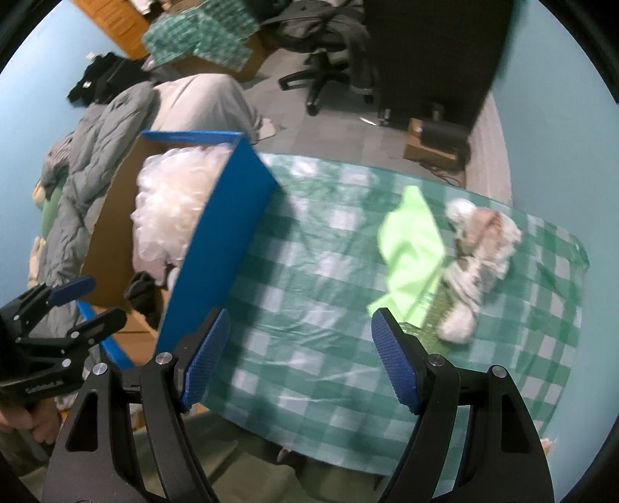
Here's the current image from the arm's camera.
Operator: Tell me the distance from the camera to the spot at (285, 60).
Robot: approx. 141.8cm
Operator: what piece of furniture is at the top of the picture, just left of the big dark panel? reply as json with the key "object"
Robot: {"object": "office chair"}
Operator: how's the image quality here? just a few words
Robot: fairly clear, a bit soft, evenly lit
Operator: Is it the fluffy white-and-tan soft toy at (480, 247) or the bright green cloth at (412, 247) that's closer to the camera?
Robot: the fluffy white-and-tan soft toy
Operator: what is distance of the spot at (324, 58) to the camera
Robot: approx. 103.4cm
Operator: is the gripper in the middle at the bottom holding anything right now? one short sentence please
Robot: no, its jaws are open with nothing between them.
